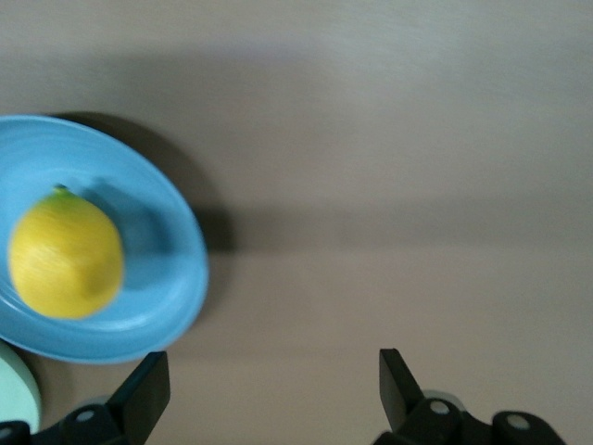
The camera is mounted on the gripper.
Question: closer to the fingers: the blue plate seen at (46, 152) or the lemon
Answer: Closest is the lemon.

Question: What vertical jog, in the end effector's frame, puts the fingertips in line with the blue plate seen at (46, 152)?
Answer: It's 98 mm up.

